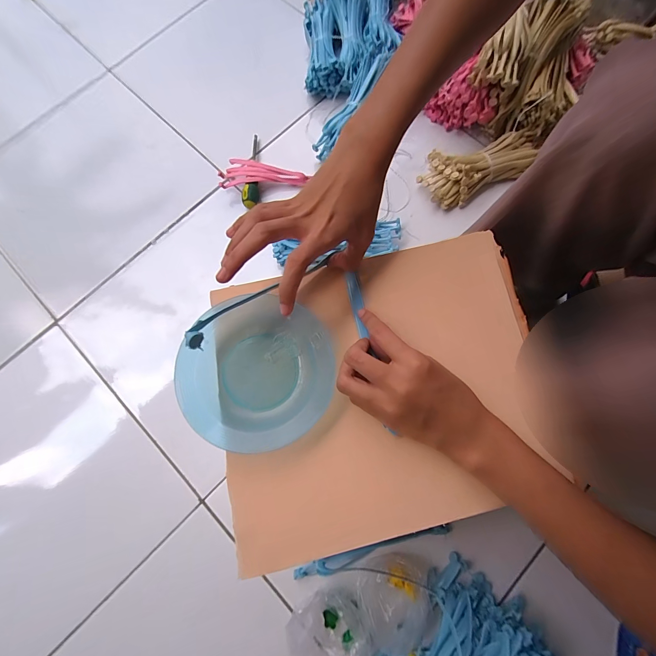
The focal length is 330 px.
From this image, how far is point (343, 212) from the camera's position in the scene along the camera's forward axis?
26.0 cm

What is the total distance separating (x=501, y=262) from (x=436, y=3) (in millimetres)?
210

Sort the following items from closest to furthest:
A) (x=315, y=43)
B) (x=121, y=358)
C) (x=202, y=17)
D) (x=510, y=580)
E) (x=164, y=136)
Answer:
(x=510, y=580), (x=121, y=358), (x=315, y=43), (x=202, y=17), (x=164, y=136)

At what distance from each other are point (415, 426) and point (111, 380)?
52.0 centimetres

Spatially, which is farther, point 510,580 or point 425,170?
point 425,170

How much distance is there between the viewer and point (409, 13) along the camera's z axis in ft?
2.08

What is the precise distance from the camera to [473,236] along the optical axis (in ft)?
1.03

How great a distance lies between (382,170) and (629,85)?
160mm

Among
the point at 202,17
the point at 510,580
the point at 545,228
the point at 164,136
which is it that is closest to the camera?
the point at 545,228

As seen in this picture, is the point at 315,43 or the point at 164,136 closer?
the point at 315,43

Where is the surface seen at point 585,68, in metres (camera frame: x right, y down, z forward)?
(0.425, -0.428, 0.537)

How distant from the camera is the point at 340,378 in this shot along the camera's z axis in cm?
26.2

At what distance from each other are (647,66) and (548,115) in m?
0.43

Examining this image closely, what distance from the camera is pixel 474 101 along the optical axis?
0.54 metres

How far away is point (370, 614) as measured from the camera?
0.42m

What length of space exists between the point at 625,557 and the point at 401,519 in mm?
145

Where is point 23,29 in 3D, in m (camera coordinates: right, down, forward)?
(-0.707, -0.693, 0.756)

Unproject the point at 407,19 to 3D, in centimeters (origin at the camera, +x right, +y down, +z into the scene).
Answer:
(15.6, -60.6, 63.9)

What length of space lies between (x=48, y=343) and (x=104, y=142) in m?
0.62

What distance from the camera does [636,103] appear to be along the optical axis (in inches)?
7.87

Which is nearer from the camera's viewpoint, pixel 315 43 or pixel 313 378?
pixel 313 378

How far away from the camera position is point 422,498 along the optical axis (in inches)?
10.88

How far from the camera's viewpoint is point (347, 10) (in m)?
0.61
